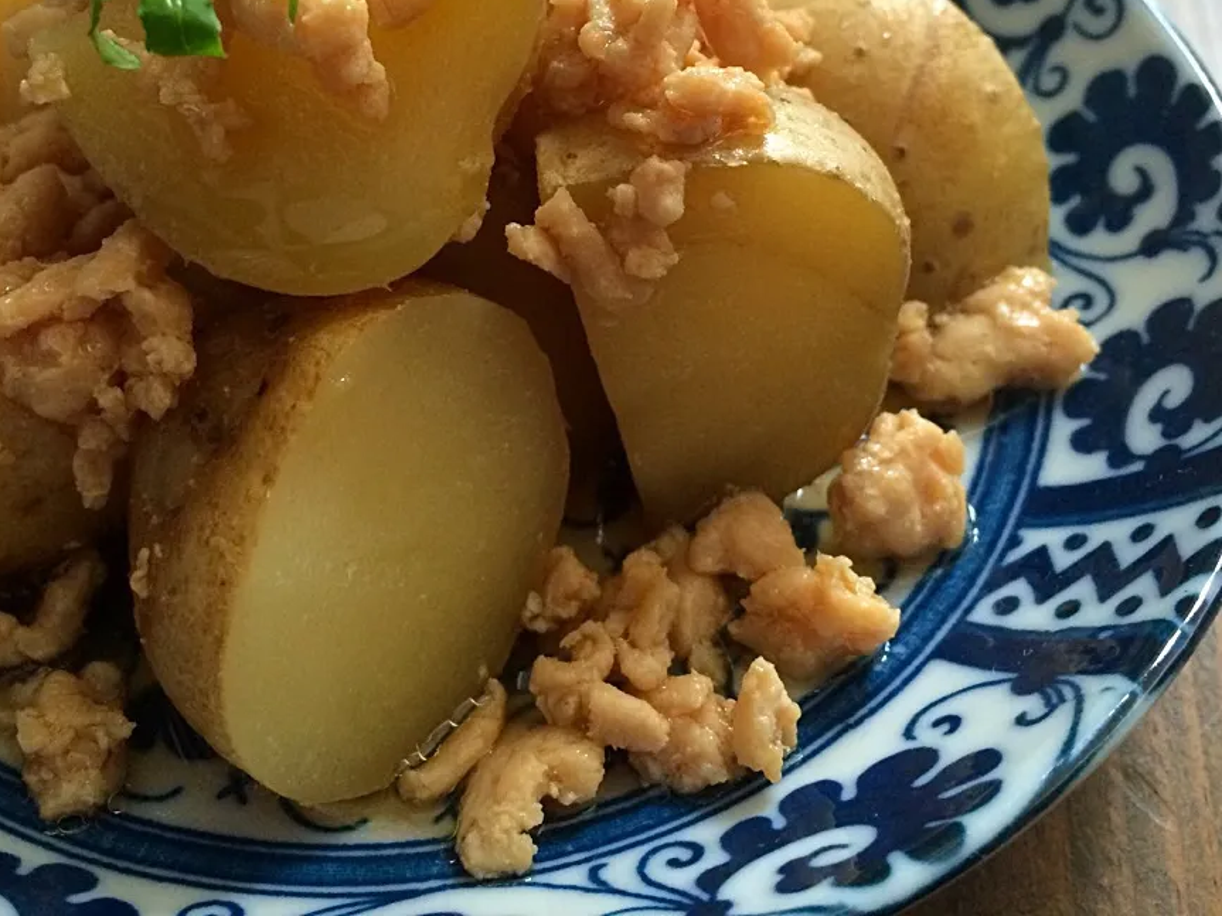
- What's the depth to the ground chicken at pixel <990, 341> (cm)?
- about 25.2 centimeters
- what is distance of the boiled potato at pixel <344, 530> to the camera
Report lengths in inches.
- about 8.3 inches
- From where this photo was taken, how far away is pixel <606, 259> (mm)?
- about 216 millimeters
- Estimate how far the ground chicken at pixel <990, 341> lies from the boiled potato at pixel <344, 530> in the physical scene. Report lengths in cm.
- about 8.4 centimeters
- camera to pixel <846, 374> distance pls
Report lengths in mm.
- about 232 millimeters
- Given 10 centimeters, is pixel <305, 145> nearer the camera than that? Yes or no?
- no
